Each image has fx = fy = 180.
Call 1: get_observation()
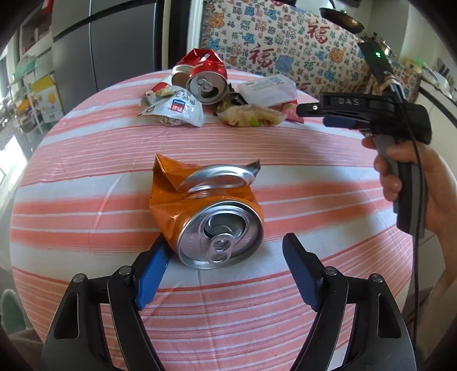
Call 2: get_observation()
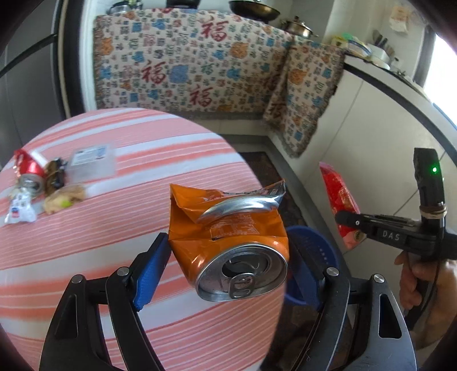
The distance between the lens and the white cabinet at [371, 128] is forty-five centimetres.
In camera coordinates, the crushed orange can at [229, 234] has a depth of nine centimetres.
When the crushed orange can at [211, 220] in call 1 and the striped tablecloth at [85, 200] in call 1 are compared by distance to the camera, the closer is the crushed orange can.
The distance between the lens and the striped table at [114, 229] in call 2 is nineteen centimetres.
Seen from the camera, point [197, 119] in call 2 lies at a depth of ninety centimetres.
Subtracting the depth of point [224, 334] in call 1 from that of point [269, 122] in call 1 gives fifteen centimetres.
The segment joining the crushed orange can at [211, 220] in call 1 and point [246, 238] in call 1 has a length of three centimetres.
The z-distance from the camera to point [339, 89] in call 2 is fifty-five centimetres.
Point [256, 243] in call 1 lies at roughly eleven centimetres from the camera.
